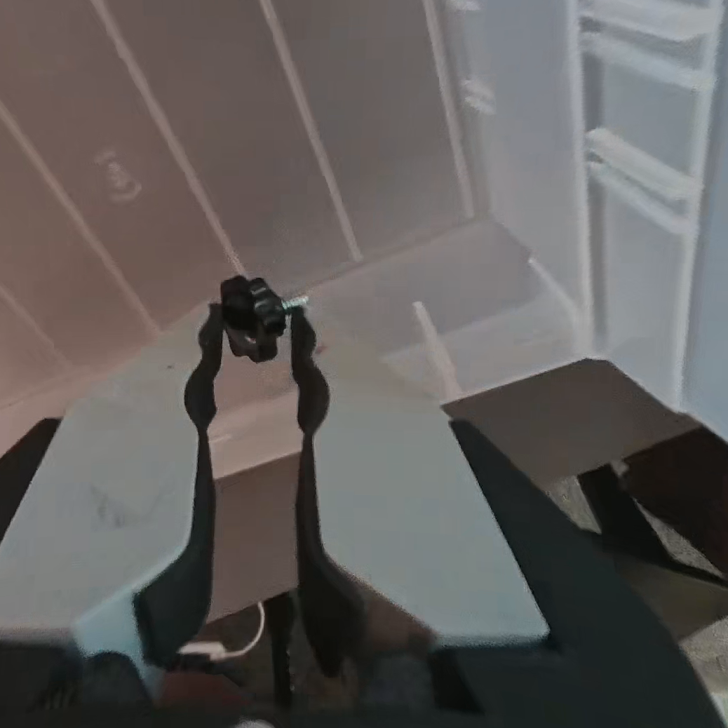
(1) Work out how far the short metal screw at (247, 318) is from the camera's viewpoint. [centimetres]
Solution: 13.3 cm.
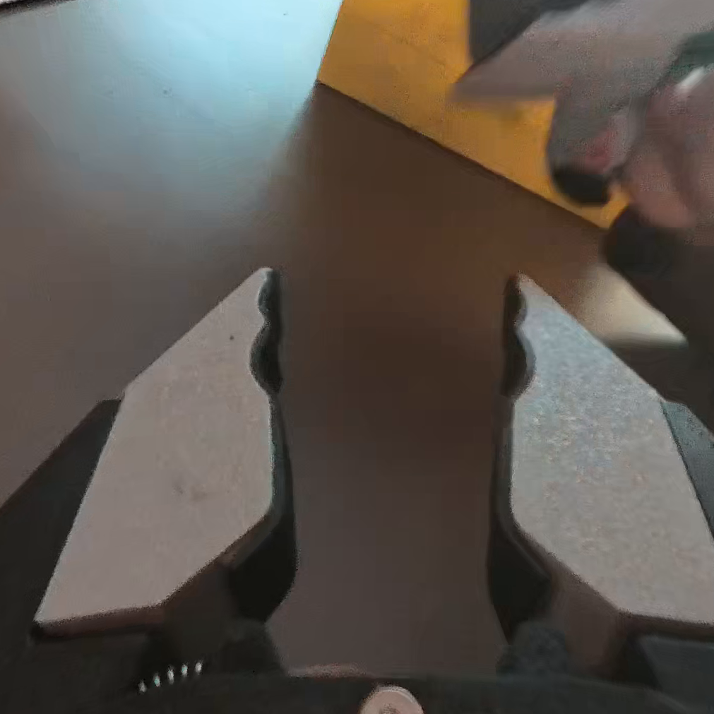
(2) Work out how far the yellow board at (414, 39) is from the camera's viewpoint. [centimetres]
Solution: 32.9 cm.
